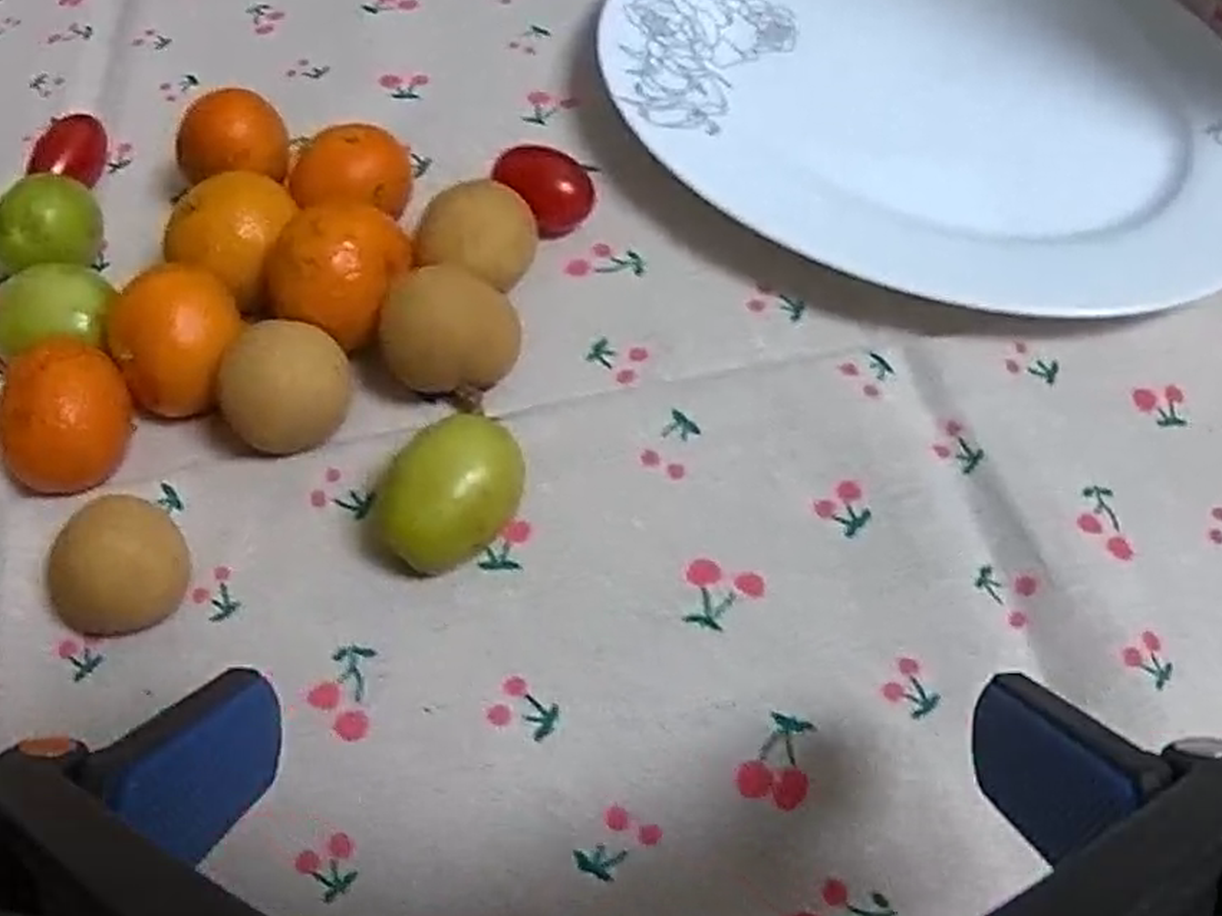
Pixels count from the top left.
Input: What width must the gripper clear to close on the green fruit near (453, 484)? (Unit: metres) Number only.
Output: 0.031
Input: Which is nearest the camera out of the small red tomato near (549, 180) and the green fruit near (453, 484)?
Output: green fruit
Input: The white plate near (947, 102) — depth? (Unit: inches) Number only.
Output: 11.2
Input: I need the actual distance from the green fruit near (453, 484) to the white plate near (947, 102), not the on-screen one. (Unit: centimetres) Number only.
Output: 18.4
